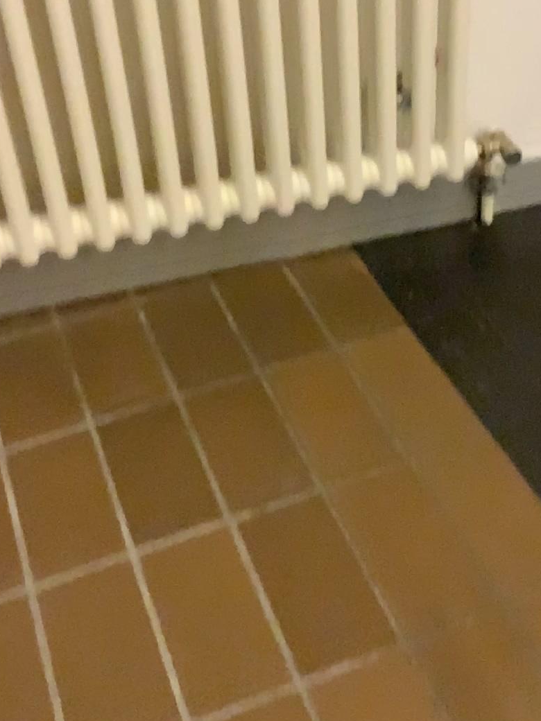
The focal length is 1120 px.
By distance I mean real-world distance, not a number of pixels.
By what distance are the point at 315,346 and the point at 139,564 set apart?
36 cm

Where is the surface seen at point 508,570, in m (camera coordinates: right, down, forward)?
(0.23, 0.20, 1.12)

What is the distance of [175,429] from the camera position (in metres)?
1.28

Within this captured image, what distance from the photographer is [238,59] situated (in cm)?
126

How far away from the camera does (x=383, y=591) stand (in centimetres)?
111

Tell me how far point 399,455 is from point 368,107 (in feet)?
1.39

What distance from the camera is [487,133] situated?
1478 millimetres

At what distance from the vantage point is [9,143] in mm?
1295

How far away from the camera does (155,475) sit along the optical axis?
122 cm

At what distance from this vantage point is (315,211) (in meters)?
1.44

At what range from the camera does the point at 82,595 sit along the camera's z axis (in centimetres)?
113

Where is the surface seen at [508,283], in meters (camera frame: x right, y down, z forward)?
(0.31, -0.10, 1.46)

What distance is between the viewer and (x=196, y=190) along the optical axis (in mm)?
1367

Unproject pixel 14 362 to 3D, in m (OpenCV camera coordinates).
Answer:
(-0.32, 0.00, 1.42)
